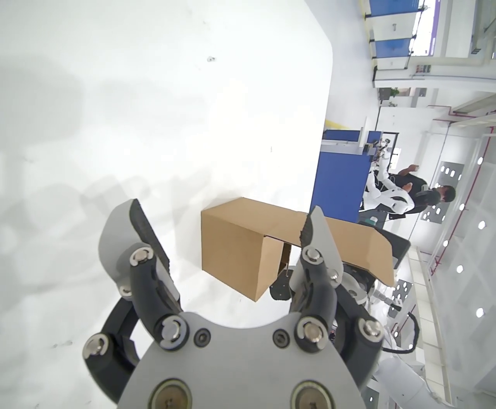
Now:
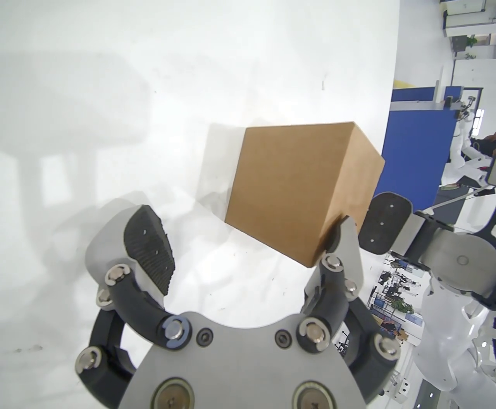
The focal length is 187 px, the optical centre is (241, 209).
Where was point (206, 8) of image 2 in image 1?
[205, 115]
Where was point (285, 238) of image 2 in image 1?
[245, 257]
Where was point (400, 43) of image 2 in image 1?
[337, 92]
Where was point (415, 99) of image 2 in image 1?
[345, 139]
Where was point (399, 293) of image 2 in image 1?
hidden
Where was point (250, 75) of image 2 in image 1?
[226, 150]
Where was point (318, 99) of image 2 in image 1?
[268, 159]
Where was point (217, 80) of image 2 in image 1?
[207, 156]
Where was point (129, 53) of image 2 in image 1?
[161, 146]
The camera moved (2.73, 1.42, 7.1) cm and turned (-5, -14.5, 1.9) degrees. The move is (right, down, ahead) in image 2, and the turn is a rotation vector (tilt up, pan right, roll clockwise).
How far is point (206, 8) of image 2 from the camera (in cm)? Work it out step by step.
Match in image 1: (205, 115)
Lens distortion: too large to triangulate
Depth by eye ≈ 10.4 cm
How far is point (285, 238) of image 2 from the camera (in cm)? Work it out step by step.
Match in image 1: (245, 257)
Lens distortion: small
Corrected for the turn = (245, 257) rotated by (5, 14.5, -1.9) degrees = (295, 240)
Parallax in x = 295 − 285 = 10 px
Pixels from centre = 295 − 241 = 54 px
Depth = (focal length × move right − pixels from centre × move ahead) ÷ parallax = (187 × 2.73 − 54 × 7.1) ÷ 10 = (510.51 − 383.4) ÷ 10 = 127.11 ÷ 10 = 12.7 cm
